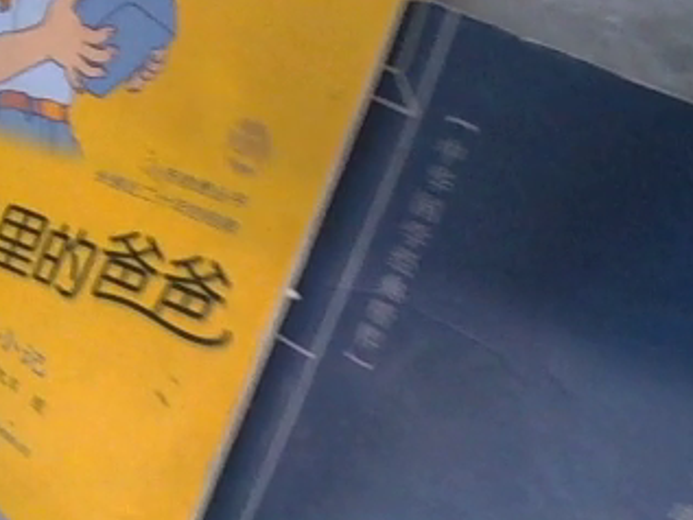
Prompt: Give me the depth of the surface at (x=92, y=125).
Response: around 17.0 cm

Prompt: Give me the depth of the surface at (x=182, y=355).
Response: around 16.6 cm

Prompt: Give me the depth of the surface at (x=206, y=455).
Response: around 16.7 cm

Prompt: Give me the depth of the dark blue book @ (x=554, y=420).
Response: around 15.1 cm

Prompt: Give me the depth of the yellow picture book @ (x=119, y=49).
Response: around 16.5 cm

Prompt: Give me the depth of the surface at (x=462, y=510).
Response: around 16.1 cm

